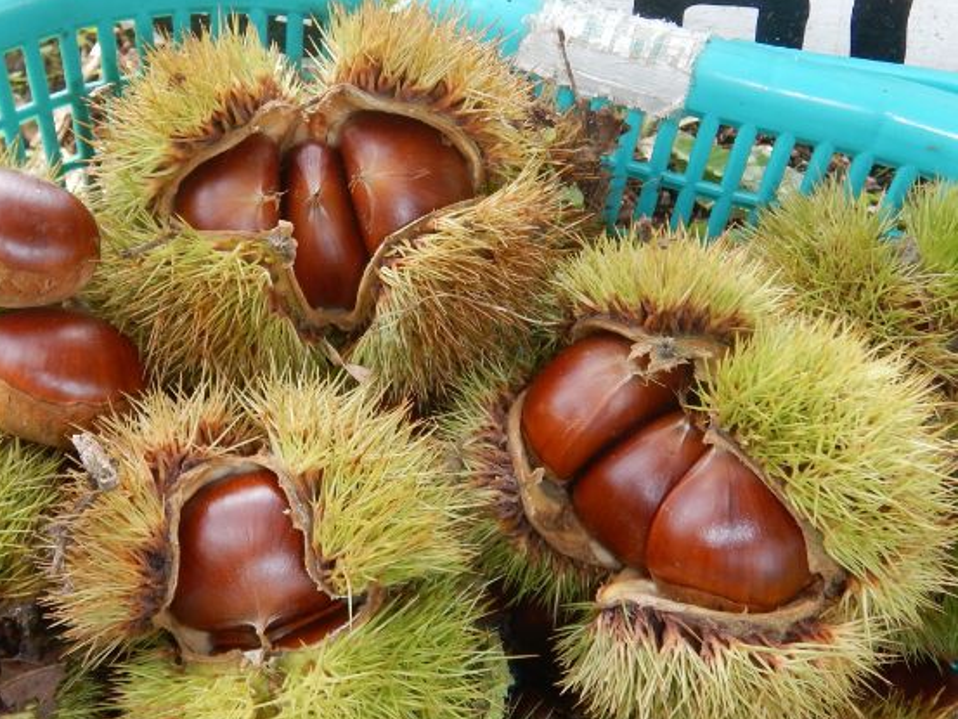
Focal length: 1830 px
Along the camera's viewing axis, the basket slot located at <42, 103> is 45 cm out.
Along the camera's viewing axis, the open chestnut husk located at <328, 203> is 39 cm out.
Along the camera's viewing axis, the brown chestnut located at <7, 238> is 37 cm out.
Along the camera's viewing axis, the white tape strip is 44 cm out.
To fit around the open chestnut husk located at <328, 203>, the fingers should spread 10 cm.
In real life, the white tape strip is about 4 cm long.
